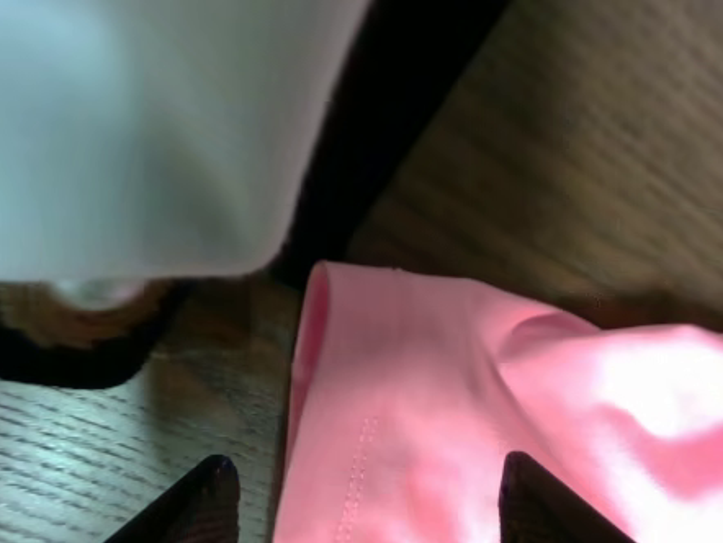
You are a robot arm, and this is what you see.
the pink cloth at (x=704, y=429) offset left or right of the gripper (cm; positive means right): 10.1
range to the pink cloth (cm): 15.2
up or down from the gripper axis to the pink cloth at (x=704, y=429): down
